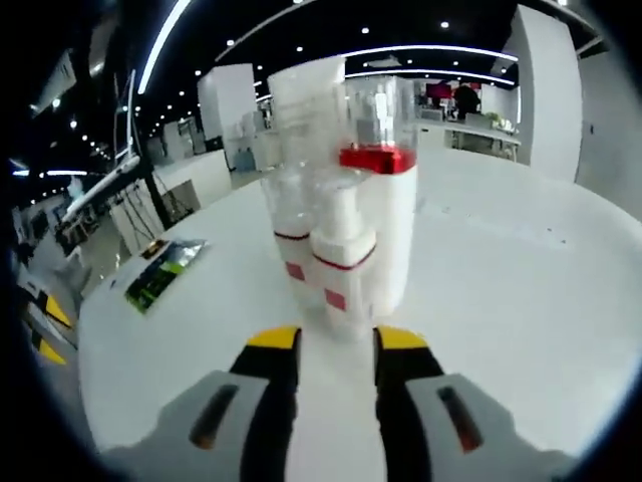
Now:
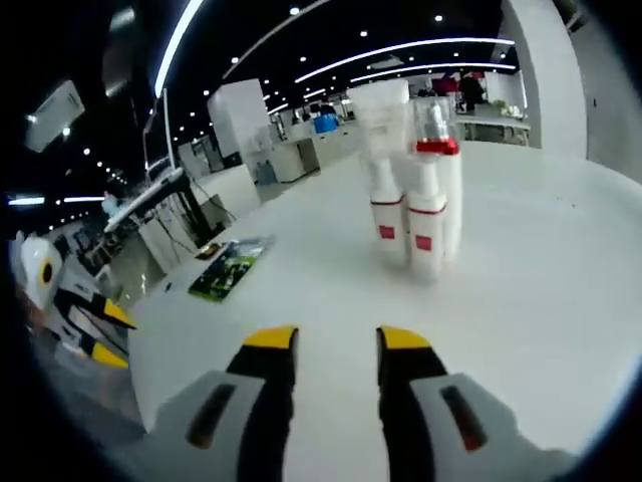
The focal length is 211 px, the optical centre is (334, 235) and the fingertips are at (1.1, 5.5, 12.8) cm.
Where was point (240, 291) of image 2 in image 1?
[165, 302]
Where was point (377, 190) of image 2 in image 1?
[282, 216]
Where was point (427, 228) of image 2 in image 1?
[340, 283]
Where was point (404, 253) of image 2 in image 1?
[317, 300]
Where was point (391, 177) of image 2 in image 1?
[301, 199]
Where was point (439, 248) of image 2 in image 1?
[360, 305]
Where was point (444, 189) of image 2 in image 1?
[374, 225]
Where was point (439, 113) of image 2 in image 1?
[384, 105]
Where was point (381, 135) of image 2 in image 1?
[299, 136]
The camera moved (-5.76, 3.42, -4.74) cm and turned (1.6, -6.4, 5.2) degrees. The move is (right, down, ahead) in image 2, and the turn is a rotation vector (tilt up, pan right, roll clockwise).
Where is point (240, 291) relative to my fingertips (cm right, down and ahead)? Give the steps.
In image 1: (165, 302)
Lens distortion: too large to triangulate
Estimated depth ≈ 25.1 cm
Right of the camera ≈ -12.4 cm
Down from the camera ≈ 7.4 cm
Offset = (right, down, depth) − fingertips = (-12.4, 7.4, 25.1) − (1.1, 5.5, 12.8) = (-13.5, 1.9, 12.3) cm
Would the fingertips close on that exact spot? no
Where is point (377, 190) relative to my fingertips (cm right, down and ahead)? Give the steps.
In image 1: (282, 216)
Lens distortion: small
With the camera's turn undone = (282, 216) rotated by (-1.6, 6.4, -5.2) degrees = (305, 226)
Disparity in x = 305 − 377 = -72 px
Pixels from centre = 305 − 334 = -29 px
Depth = (focal length × move right − pixels from centre × move ahead) / disparity = (211 × (-5.76) − (-29) × (-4.74)) / (-72) = (-1215.36 − 137.46) / (-72) = -1352.82 / (-72) = 18.8 cm
Right of the camera ≈ 4.0 cm
Down from the camera ≈ -4.2 cm
Offset = (right, down, depth) − fingertips = (4.0, -4.2, 18.8) − (1.1, 5.5, 12.8) = (2.9, -9.7, 6.0) cm
Would the fingertips close on that exact spot? no
